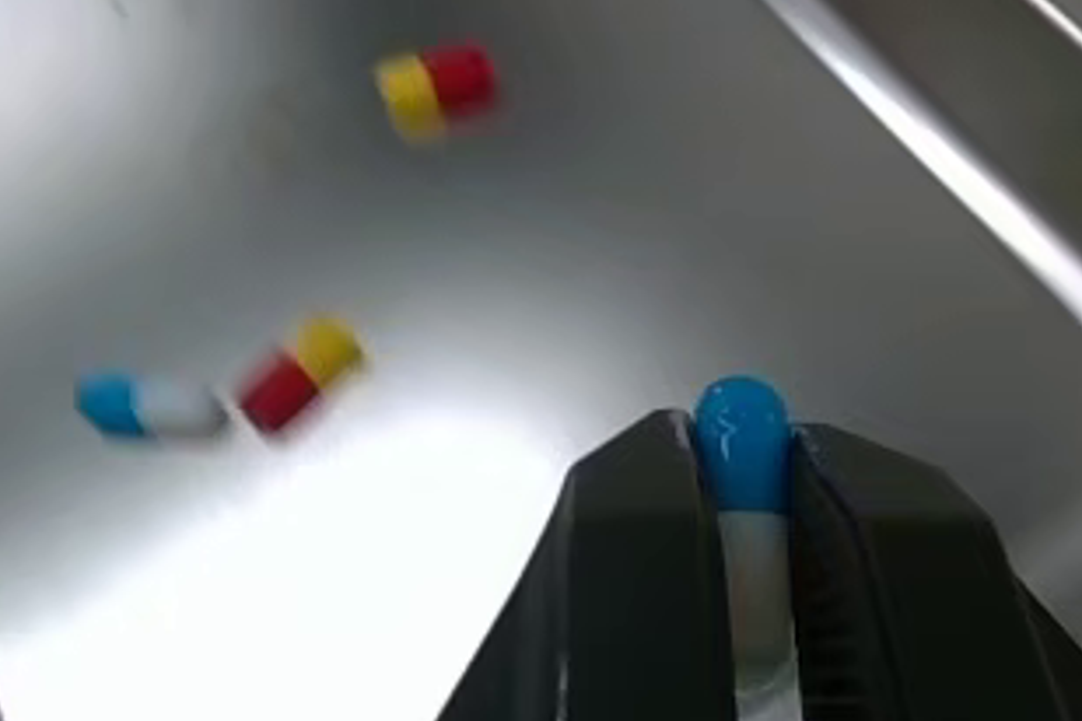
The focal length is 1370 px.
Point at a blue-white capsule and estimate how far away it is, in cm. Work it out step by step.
Location: (131, 407)
Opposite edges: (78, 407), (225, 407)
Span in pixels = 225 - 78 = 147 px
Actual span ~ 2.3 cm
Depth = focal length * actual span / span in pixels = 1370 * 2.3 / 147 = 21.4 cm
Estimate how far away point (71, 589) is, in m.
0.195
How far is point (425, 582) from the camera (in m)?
0.192
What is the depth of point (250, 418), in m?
0.206
